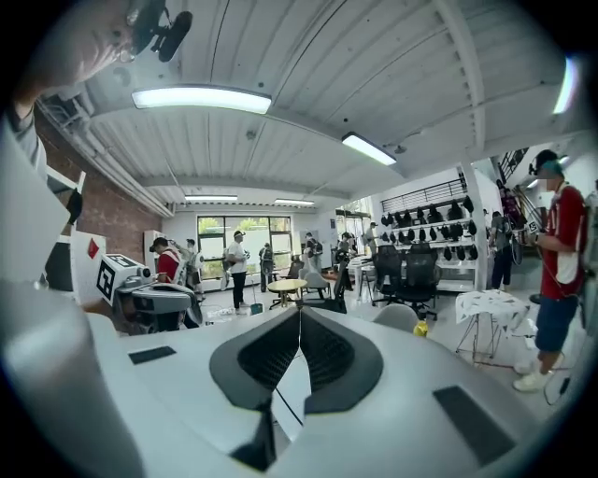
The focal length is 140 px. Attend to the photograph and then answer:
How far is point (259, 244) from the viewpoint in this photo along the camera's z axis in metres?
5.085

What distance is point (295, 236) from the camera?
5276 millimetres

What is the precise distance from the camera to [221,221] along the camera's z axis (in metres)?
4.515

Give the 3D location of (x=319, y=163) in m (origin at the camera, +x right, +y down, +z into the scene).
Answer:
(0.391, -1.519, 2.669)

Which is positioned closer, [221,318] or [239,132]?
[239,132]

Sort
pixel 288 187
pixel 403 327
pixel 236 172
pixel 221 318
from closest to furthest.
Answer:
pixel 403 327 → pixel 221 318 → pixel 236 172 → pixel 288 187

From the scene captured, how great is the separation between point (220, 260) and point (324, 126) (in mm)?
4699

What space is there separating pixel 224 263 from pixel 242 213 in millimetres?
2416

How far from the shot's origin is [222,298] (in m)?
3.451

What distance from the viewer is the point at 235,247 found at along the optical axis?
2.910 metres

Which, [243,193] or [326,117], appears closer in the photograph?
[326,117]

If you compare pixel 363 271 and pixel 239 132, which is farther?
pixel 363 271

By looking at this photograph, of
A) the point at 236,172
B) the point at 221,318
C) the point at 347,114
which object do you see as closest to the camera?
the point at 347,114

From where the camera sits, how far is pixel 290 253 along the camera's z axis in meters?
5.547

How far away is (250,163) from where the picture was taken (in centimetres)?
241.5

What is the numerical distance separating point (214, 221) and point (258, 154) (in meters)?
3.247

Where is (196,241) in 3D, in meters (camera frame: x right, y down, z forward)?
(-3.311, 0.096, 3.953)

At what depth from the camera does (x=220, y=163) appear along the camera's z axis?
2237mm

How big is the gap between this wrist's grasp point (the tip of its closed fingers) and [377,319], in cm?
110.2

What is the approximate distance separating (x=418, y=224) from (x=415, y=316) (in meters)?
2.583

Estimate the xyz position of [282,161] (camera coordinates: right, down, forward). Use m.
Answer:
(-0.329, -1.462, 2.500)

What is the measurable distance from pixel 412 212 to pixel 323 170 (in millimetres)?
2145

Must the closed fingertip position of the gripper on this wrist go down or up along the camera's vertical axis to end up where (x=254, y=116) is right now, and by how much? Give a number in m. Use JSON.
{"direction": "up", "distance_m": 1.328}

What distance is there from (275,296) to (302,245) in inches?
88.87

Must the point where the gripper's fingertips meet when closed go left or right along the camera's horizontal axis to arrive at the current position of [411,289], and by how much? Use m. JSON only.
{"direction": "right", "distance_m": 1.733}

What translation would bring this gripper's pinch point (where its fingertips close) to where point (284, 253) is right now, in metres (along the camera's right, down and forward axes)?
(-0.594, 0.541, 5.371)

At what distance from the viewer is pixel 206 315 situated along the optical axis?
7.902 ft
